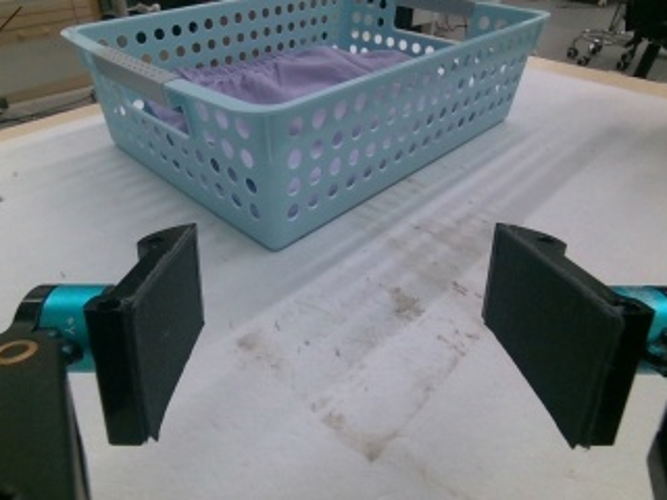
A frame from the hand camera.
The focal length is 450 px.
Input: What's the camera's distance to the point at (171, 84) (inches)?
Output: 8.1 inches
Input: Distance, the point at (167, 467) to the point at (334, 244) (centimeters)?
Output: 14.0 centimeters
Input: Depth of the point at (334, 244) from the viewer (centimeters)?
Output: 25.2 centimeters
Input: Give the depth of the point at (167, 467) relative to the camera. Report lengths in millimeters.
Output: 150 millimeters
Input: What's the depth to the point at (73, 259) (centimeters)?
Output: 23.2 centimeters
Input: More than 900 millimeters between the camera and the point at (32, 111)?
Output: yes
